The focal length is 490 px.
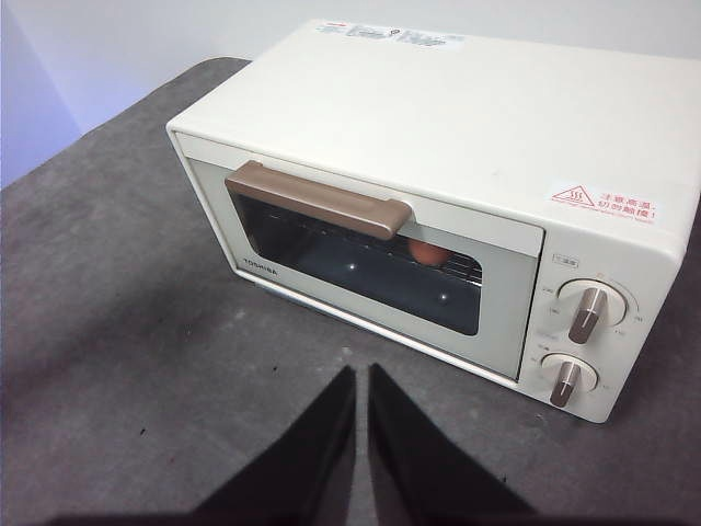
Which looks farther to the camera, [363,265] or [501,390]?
[363,265]

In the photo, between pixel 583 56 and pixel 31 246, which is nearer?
pixel 583 56

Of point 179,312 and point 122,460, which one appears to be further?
point 179,312

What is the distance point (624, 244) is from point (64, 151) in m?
0.817

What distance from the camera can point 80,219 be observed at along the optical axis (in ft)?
2.132

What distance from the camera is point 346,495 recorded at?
103 mm

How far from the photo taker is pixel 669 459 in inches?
14.20

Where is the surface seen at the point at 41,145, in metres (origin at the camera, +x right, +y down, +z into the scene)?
(-0.732, -0.268, 1.141)

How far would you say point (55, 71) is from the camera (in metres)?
1.132

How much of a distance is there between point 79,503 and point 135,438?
6.0 cm

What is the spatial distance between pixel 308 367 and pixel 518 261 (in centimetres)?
23.3

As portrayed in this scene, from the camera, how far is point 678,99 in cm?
32.6

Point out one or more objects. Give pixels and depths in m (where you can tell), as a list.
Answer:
- egg [429,253]
- tan handle [318,201]: 0.325 m
- oven [438,164]: 0.309 m

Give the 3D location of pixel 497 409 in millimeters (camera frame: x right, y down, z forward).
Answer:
(113, 120, 404)

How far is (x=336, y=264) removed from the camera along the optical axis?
19.86 inches

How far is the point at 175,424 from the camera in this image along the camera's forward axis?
1.402ft

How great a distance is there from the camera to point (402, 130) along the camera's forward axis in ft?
1.121

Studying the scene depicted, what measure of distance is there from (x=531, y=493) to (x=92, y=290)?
48.5 centimetres
